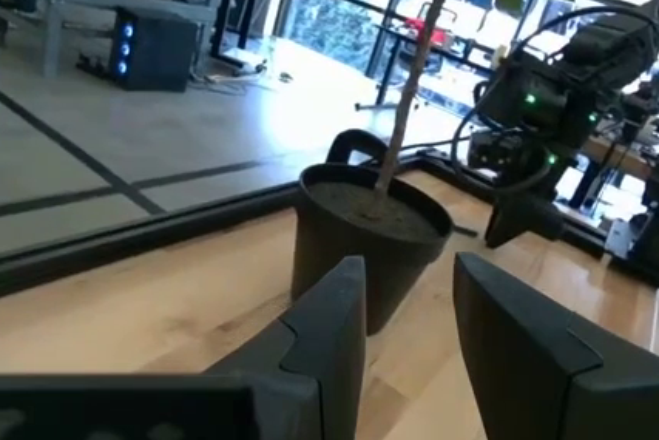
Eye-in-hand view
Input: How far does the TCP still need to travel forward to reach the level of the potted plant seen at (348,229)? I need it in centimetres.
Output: 20.2
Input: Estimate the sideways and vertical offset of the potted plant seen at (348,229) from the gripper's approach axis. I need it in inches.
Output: left: 0.8, down: 3.2
